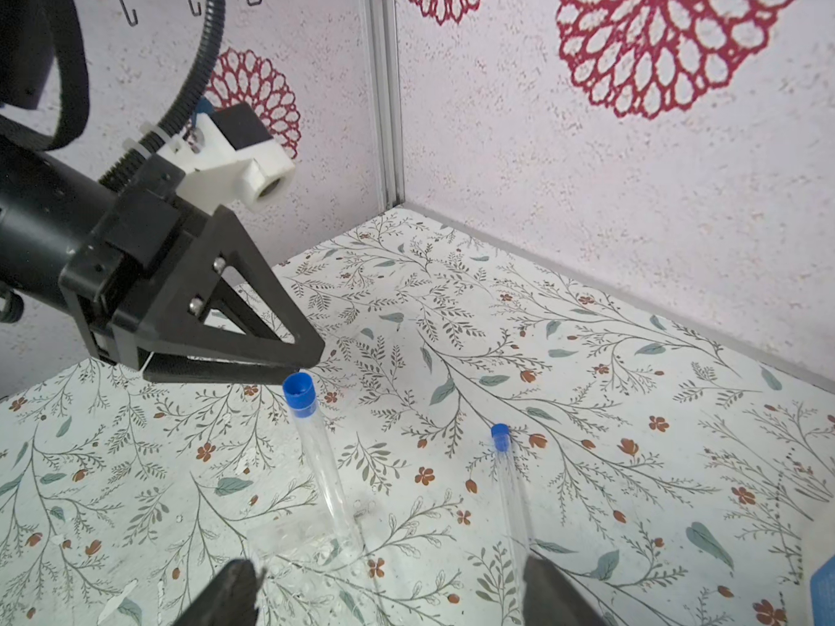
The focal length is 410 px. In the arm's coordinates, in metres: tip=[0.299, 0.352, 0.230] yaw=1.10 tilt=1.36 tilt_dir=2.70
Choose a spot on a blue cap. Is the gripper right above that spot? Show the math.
Blue cap: pixel (297, 386)
Spot straight below the gripper: below the picture
Gap right in the picture ~ -0.050 m
Gap up in the picture ~ 0.110 m
Picture right, in the arm's axes = (cos(yaw), sin(yaw)) = (cos(1.10), sin(1.10)) = (0.454, 0.891)
Picture up, in the arm's axes = (-sin(yaw), cos(yaw)) = (-0.891, 0.454)
Move = gap right * picture right + gap up * picture up = -0.050 * (0.454, 0.891) + 0.110 * (-0.891, 0.454) = (-0.121, 0.005) m
New position = tip + move = (0.299, 0.352) + (-0.121, 0.005) = (0.178, 0.357) m
Distance to move = sqrt((-0.121)**2 + 0.005**2) = 0.121 m
Lined up (within 0.02 m)? 0.121 >= 0.02, so no
